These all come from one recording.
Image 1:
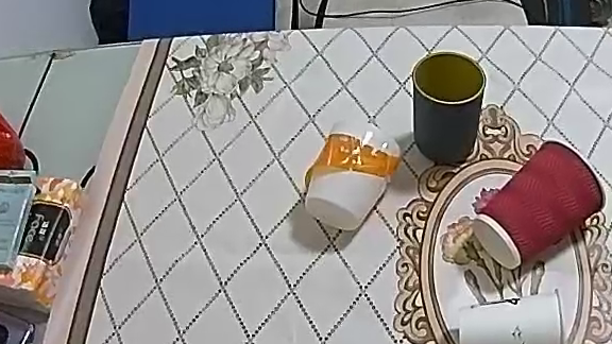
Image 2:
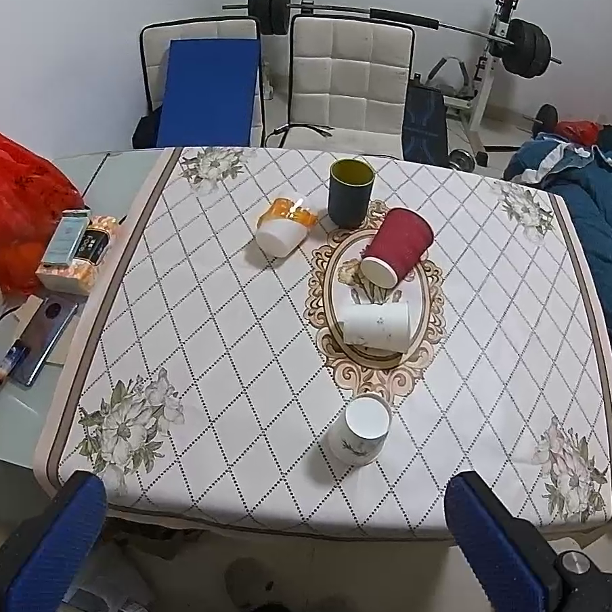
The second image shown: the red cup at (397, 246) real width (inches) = 3.1
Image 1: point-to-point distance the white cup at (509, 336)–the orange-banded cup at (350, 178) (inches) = 8.2
